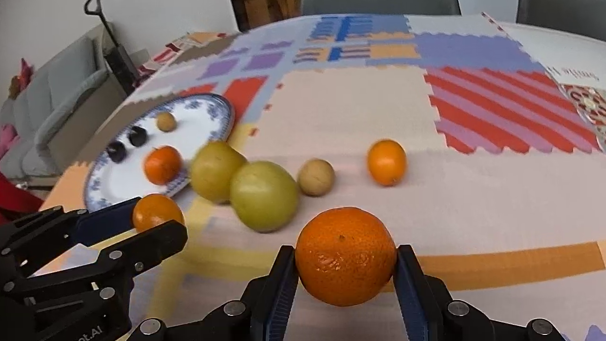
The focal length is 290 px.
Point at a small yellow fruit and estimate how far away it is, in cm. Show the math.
Location: (316, 178)
Opposite edges: (316, 159), (316, 196)
Apparent size = 196 - 159 = 37 px
Real size ~ 2.8 cm
Distance = focal length * real size / apparent size = 290 * 2.8 / 37 = 21.9 cm
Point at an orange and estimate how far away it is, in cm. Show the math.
Location: (345, 249)
Opposite edges: (298, 273), (392, 239)
Apparent size = sqrt((392 - 298)**2 + (273 - 239)**2) = 100 px
Real size ~ 3.8 cm
Distance = focal length * real size / apparent size = 290 * 3.8 / 100 = 11.0 cm
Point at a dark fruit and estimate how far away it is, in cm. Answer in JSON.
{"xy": [136, 135], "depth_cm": 30.2}
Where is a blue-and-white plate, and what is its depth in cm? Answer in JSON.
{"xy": [204, 118], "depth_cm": 32.4}
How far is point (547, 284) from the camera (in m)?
0.148
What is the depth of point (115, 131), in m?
0.364
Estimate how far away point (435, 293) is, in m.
0.086
